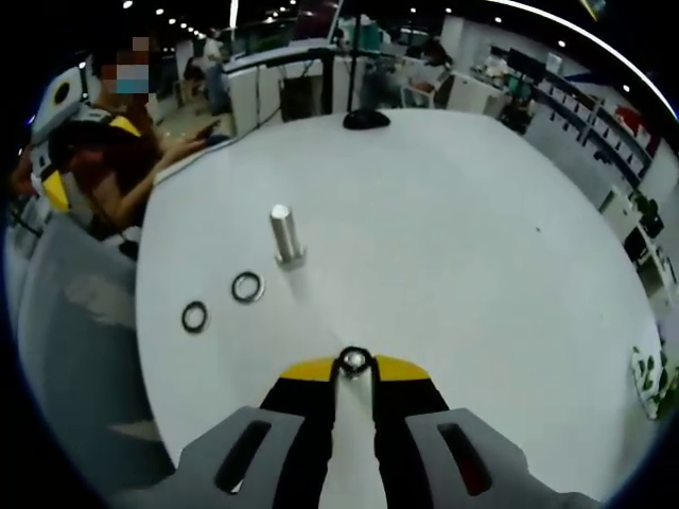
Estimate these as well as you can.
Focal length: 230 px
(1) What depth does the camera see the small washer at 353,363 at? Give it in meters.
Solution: 0.127 meters.
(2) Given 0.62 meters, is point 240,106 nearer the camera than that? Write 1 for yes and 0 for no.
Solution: 0
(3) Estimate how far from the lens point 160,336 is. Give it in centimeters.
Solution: 16.8 centimeters.
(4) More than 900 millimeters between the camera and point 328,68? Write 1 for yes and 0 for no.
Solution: 0
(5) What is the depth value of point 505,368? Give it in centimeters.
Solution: 16.8 centimeters.
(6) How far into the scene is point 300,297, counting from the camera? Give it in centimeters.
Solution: 20.7 centimeters.
